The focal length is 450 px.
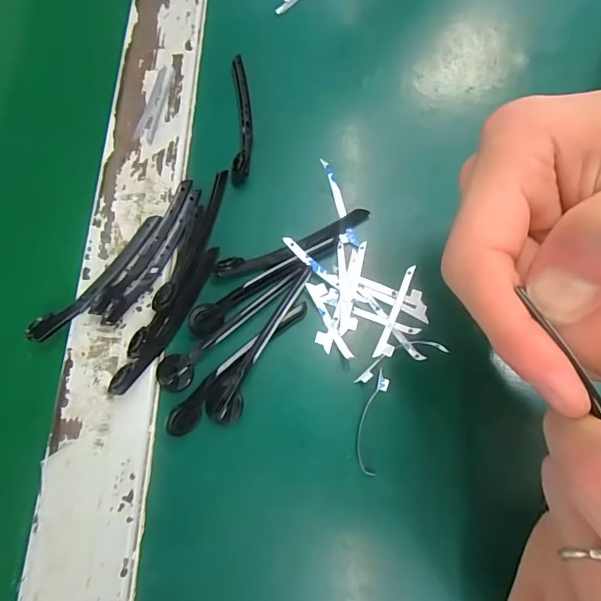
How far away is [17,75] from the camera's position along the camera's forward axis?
3.093ft

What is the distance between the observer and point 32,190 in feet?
3.35

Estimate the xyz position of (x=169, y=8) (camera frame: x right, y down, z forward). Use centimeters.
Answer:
(-7.2, -16.1, 24.7)

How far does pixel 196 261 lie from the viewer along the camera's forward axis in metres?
0.20

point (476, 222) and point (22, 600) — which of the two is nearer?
point (476, 222)

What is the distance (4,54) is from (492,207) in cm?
112.7

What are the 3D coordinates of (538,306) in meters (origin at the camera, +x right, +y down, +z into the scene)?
(0.062, 0.002, 0.117)

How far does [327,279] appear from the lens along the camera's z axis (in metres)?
0.19

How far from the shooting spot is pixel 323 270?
0.19 metres

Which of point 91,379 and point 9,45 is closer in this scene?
point 91,379

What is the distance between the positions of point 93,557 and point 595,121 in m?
0.22

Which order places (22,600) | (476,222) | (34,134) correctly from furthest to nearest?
(34,134) > (22,600) > (476,222)

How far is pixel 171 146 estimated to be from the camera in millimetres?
218

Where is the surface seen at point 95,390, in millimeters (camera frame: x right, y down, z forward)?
(-84, 37, 183)

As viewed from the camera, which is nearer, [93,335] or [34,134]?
[93,335]

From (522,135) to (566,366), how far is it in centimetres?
6.5

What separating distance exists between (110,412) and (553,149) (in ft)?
0.59

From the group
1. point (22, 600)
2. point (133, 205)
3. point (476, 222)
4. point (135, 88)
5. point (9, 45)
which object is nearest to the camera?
point (476, 222)

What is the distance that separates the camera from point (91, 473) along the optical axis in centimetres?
17.3

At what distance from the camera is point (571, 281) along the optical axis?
0.367ft

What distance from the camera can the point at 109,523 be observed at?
0.548ft

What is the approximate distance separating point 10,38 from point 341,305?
1080mm

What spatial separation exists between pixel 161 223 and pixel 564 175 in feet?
0.52
